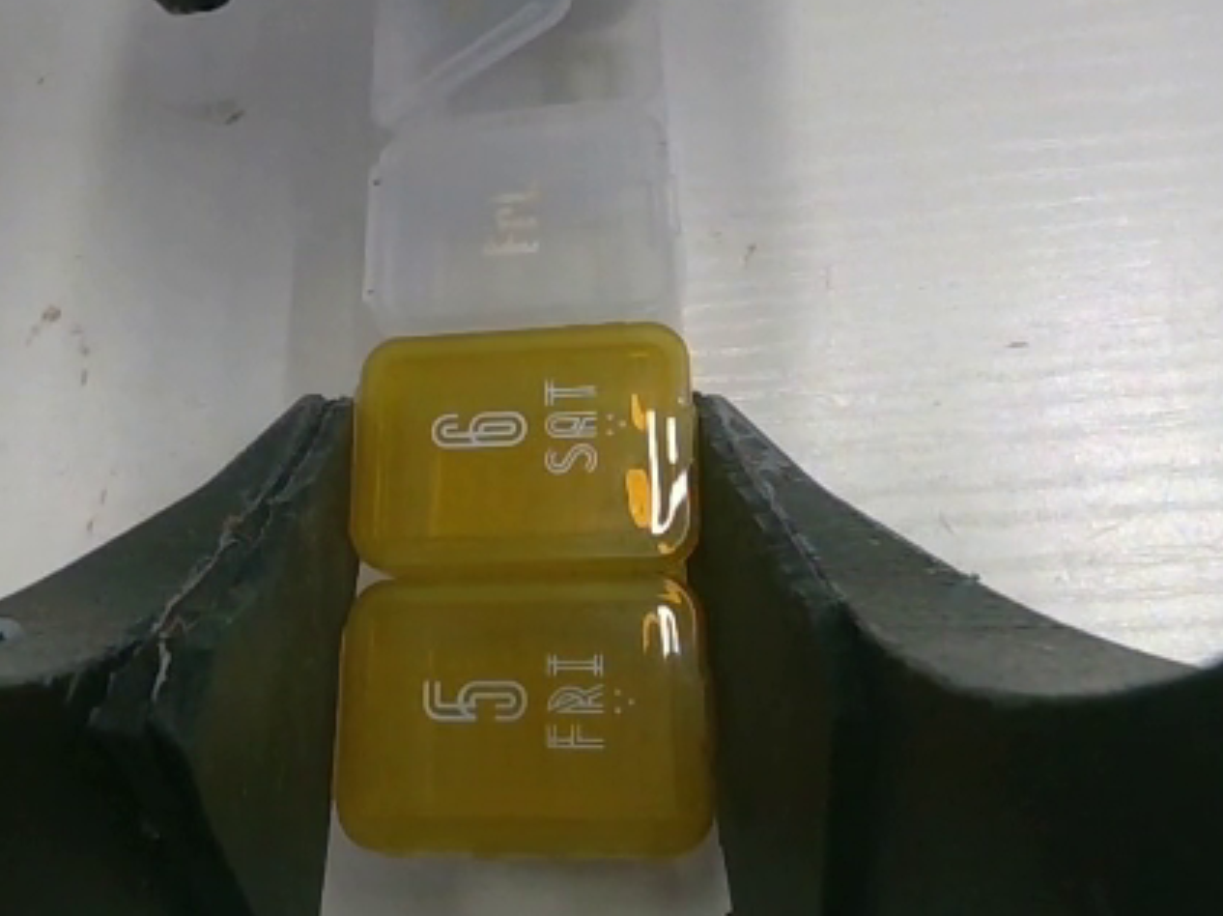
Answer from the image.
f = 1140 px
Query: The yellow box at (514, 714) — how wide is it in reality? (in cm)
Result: Approximately 2.7 cm.
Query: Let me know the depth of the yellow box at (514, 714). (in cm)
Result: Approximately 12.0 cm.
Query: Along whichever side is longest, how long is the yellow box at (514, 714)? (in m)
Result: Approximately 0.040 m.
